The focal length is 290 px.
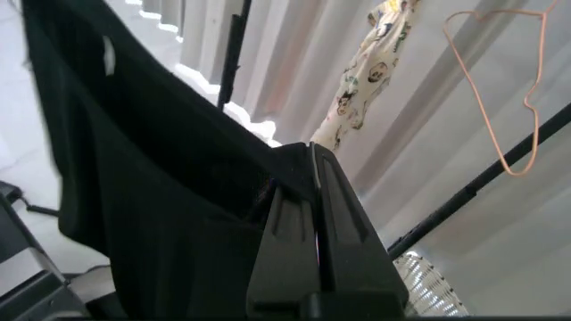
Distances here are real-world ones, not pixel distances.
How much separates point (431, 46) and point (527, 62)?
10.40 inches

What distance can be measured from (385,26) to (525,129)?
22.98 inches

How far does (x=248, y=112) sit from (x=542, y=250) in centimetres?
138.4

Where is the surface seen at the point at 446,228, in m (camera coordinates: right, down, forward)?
(0.639, 0.276, 1.121)

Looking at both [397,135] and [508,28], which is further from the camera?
[397,135]

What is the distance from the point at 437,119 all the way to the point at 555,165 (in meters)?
0.335

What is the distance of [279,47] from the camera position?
138.2cm

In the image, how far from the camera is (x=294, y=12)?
1.247m

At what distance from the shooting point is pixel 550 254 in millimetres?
917

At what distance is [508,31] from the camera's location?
75.2 cm

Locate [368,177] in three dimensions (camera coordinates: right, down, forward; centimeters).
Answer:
(38.7, 8.8, 132.0)

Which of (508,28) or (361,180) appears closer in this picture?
(508,28)

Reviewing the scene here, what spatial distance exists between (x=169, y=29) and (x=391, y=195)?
5.765ft

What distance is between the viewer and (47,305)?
1.451 feet

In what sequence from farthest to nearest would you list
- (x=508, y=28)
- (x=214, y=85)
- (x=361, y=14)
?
(x=214, y=85) > (x=361, y=14) > (x=508, y=28)

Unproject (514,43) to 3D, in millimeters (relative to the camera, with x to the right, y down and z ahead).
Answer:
(606, -302, 748)

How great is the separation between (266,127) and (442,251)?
1.039 meters

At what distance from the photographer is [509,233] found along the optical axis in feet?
3.195

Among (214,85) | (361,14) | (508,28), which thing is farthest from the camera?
(214,85)

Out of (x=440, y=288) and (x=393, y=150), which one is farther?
(x=393, y=150)

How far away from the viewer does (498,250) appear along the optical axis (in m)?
1.024

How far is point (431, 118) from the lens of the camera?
0.978 meters

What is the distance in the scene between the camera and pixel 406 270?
2.754 ft
